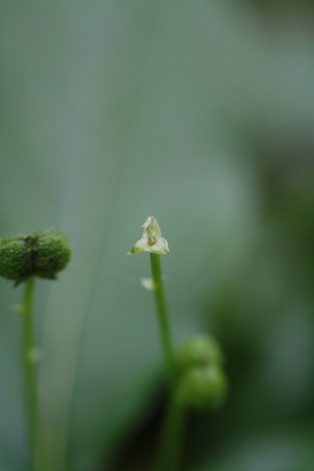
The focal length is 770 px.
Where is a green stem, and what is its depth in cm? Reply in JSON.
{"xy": [162, 318], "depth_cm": 7.2}
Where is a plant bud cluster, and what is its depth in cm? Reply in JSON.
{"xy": [201, 373], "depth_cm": 8.1}
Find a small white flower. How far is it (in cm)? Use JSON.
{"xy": [151, 239], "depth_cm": 6.3}
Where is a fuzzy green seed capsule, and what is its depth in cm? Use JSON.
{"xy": [202, 387], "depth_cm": 8.0}
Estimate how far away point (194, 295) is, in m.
0.101
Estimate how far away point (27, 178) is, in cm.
10.1
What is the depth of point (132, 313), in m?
0.098
